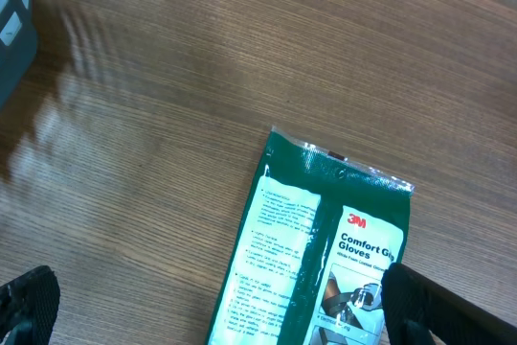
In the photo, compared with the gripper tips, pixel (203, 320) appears lower.
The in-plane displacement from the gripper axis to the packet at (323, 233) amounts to 8 centimetres to the right and 8 centimetres down.
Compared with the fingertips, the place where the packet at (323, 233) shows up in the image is higher.
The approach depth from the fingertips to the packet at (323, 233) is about 13 centimetres.
